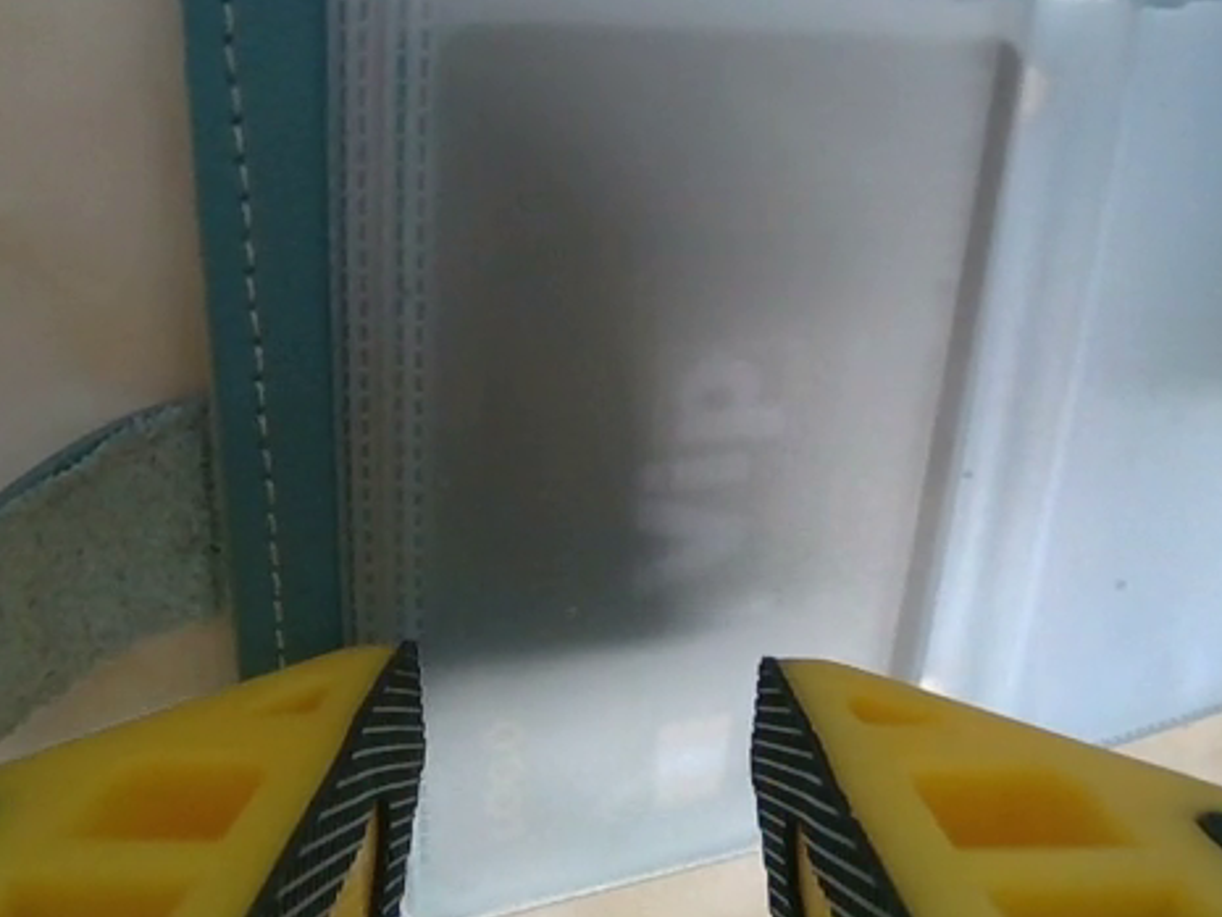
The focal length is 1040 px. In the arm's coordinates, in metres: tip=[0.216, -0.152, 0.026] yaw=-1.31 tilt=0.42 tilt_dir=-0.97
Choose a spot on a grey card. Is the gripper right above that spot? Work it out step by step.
Grey card: at (679, 450)
Spot straight below the gripper: (563, 661)
Offset right in the picture ~ 0.012 m
Offset up in the picture ~ 0.021 m
Picture right, in the arm's axes = (cos(yaw), sin(yaw)) = (cos(-1.31), sin(-1.31)) = (0.258, -0.966)
Picture up, in the arm's axes = (-sin(yaw), cos(yaw)) = (0.966, 0.258)
Move = offset right * picture right + offset up * picture up = 0.012 * (0.258, -0.966) + 0.021 * (0.966, 0.258) = (0.023, -0.006) m
New position = tip + move = (0.216, -0.152) + (0.023, -0.006) = (0.239, -0.158) m
Distance to move = sqrt(0.023**2 + (-0.006)**2) = 0.024 m
Lined up (within 0.02 m)? 0.024 >= 0.02, so no
